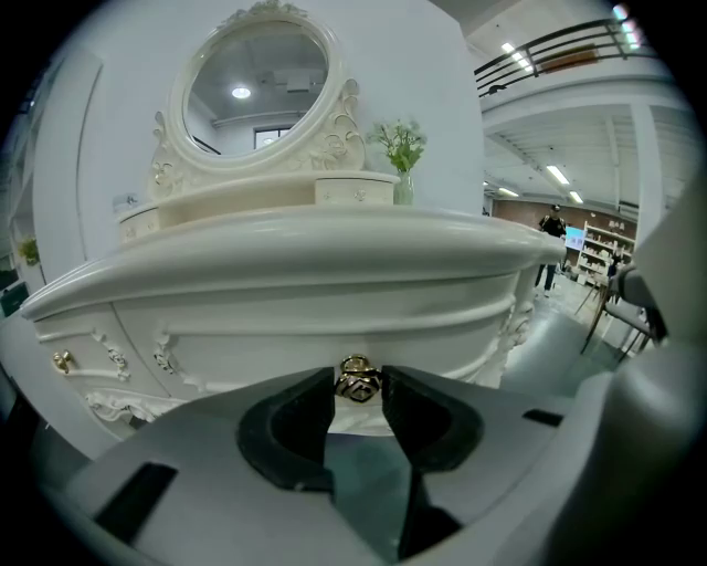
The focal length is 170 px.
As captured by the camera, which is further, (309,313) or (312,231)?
(309,313)

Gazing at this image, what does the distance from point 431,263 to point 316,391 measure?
9.1cm

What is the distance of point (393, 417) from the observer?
0.265 feet

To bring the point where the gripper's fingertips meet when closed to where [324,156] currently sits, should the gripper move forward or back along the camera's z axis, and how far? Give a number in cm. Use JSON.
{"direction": "forward", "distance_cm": 25.8}

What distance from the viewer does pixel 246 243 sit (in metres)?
0.061

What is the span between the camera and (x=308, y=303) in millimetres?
86

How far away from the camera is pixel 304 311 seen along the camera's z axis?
8.7cm

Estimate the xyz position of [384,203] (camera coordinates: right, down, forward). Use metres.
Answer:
(0.065, -0.181, 0.350)

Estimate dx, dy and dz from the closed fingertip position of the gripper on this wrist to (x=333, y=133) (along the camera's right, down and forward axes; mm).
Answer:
(-69, -454, 238)

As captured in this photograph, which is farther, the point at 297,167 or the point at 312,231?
the point at 297,167

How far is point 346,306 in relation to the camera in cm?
8.9

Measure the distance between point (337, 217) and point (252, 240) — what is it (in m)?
0.037

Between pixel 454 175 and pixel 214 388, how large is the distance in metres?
0.812

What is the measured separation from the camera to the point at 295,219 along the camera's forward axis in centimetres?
6.4

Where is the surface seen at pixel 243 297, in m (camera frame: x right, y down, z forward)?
(-0.060, 0.008, 0.079)

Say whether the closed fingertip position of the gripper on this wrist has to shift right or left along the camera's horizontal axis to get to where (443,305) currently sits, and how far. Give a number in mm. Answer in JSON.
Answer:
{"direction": "right", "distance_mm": 47}

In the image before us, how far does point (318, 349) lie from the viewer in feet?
0.317

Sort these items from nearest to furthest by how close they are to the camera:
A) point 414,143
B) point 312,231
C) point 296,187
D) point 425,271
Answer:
point 312,231
point 425,271
point 296,187
point 414,143

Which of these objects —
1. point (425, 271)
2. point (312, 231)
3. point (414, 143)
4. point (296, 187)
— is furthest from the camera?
point (414, 143)

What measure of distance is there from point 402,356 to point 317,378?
0.057 metres

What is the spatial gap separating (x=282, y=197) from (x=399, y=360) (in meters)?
0.374

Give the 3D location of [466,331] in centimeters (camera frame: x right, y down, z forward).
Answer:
(8.0, 3.4, 10.5)

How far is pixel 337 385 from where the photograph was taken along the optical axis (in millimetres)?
93

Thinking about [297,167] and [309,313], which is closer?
[309,313]

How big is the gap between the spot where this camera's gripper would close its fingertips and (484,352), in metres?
0.101

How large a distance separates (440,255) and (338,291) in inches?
2.30

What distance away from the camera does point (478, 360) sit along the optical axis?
0.373ft
